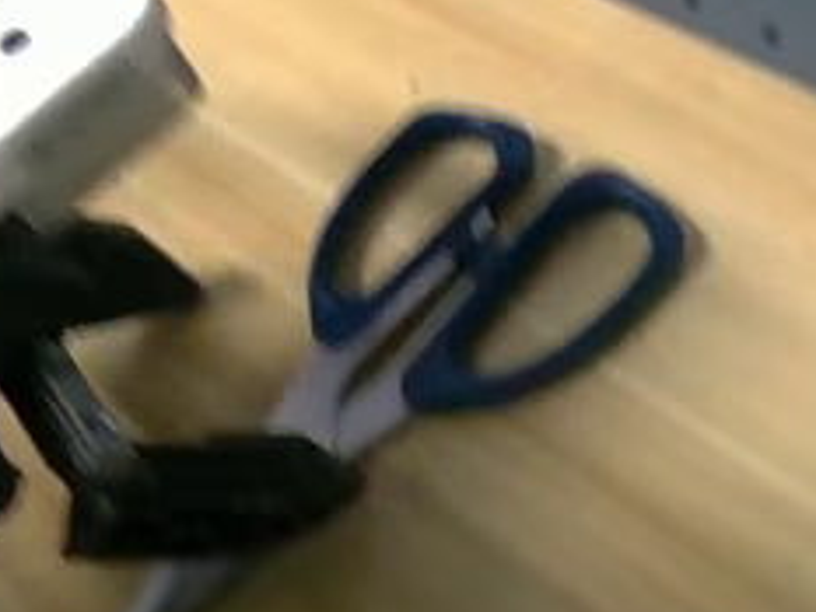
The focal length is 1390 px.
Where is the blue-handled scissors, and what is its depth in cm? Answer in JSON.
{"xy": [390, 361], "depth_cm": 33.3}
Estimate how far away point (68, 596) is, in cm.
31.6
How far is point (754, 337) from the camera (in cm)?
31.5
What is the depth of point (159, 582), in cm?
31.0
